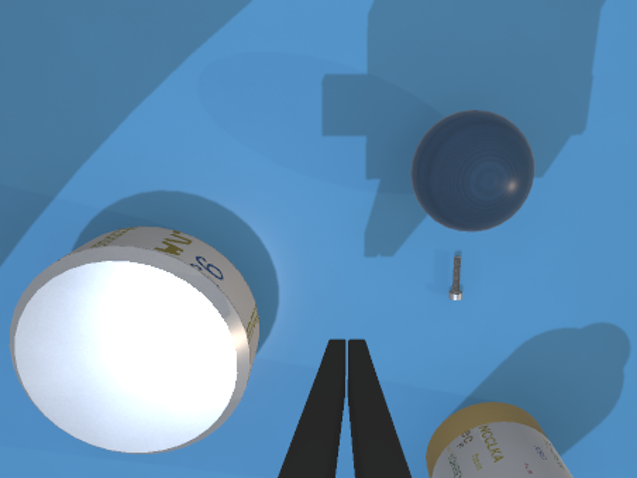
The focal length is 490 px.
Prompt: How close are the fingertips to the can, distance-wise (inches)? A rough figure will do. Format: JSON
Response: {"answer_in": 3}

Prompt: Please report the left/right offset of the bolt from the gripper. I need it in inches. A rough figure will do. Format: JSON Positive means right.
Response: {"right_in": 2}

Prompt: Compute the distance along the gripper's forward axis from the finger tips to the bolt. I need it in inches. A rough figure will do. Format: JSON
Response: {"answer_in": 2}

